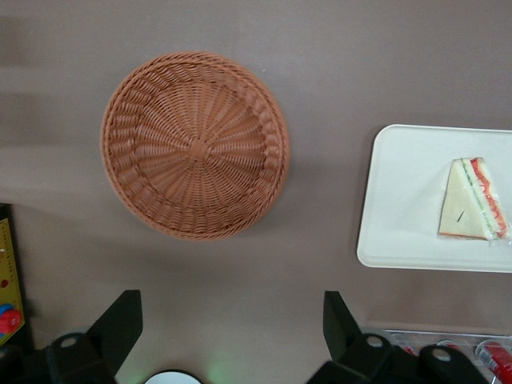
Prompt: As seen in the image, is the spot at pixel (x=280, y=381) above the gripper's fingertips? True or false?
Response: false

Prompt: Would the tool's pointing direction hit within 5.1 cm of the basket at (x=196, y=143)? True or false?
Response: false

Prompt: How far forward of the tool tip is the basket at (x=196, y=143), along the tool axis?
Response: 374 mm

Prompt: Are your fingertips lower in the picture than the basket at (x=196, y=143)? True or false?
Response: true

